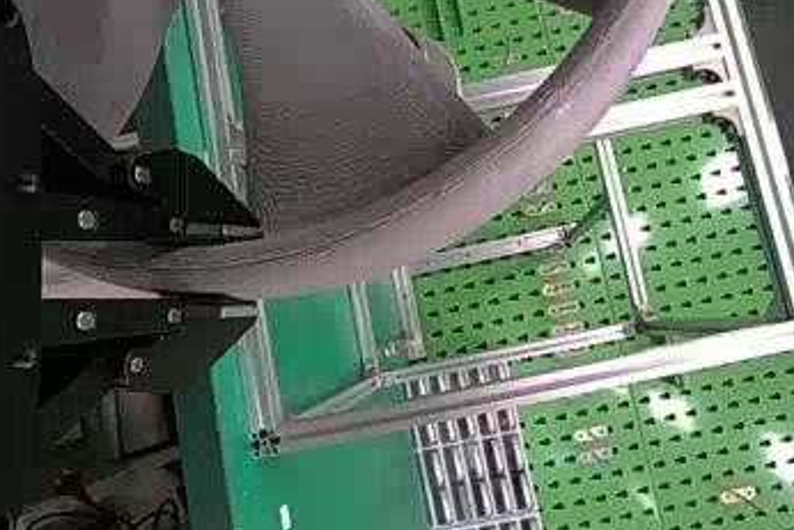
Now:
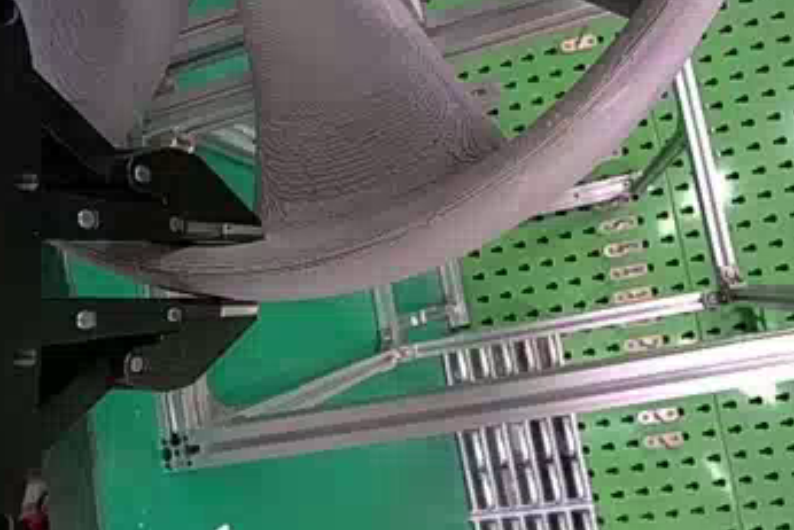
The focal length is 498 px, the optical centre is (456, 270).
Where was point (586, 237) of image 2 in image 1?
[527, 278]
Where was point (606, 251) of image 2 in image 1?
[545, 290]
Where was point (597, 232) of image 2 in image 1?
[537, 274]
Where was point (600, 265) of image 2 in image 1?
[539, 303]
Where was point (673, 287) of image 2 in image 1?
[600, 322]
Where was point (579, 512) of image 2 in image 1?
[528, 521]
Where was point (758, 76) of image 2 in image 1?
[662, 148]
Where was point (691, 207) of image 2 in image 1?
[614, 253]
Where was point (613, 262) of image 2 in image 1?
[551, 300]
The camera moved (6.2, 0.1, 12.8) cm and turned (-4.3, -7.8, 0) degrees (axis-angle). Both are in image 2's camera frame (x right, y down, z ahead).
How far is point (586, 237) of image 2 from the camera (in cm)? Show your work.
In image 1: (527, 278)
Lens distortion: small
Corrected for the turn = (527, 278) rotated by (4.3, 7.8, 0) degrees = (598, 240)
Shift in x = 598 - 586 = 12 px
Pixels from centre = 598 - 456 = 142 px
Depth = (focal length × move right - pixels from centre × move ahead) / shift = (498 × 6.2 - 142 × 12.8) / 12 = (3087.6 - 1817.6) / 12 = 1270 / 12 = 105.8 cm
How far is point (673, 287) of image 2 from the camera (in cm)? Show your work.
In image 1: (600, 322)
Lens distortion: small
Corrected for the turn = (600, 322) rotated by (4.3, 7.8, 0) degrees = (676, 286)
Shift in x = 676 - 673 = 3 px, too small to triangulate
Estimated depth ≈ 101.7 cm
